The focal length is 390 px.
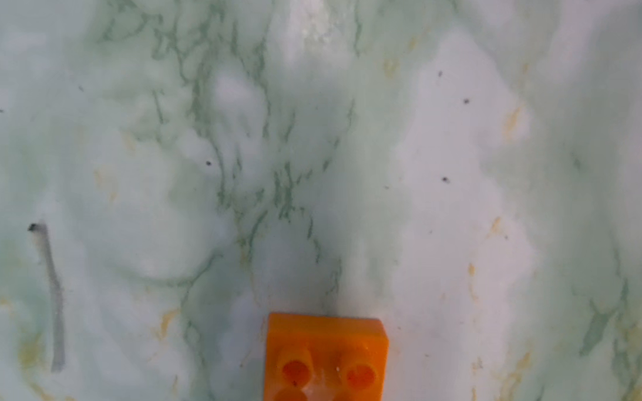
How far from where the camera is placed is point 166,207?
0.316 ft

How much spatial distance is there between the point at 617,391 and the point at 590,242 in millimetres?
45

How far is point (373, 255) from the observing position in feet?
0.343

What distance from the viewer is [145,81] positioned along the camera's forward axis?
9.0 centimetres

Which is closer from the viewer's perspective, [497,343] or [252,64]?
[252,64]

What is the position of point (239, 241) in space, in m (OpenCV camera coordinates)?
(-0.021, 0.010, 0.100)

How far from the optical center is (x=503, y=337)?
0.371 feet

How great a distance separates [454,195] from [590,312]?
5.0cm

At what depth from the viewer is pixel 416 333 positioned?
0.361 feet

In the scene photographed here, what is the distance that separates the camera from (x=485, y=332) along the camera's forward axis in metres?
0.112

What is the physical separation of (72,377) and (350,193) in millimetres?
93

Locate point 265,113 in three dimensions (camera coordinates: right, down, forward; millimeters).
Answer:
(-14, -19, 95)

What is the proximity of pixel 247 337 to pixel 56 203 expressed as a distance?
0.197ft

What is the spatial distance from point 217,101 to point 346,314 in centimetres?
6.2

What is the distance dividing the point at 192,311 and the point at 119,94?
0.055m

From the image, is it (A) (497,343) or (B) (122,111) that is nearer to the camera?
(B) (122,111)

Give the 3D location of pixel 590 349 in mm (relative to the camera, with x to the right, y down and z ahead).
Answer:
(73, 39, 116)

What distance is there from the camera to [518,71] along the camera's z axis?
9.9 cm

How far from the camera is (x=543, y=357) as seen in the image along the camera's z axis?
0.115 m

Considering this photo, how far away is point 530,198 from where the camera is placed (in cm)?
10.6
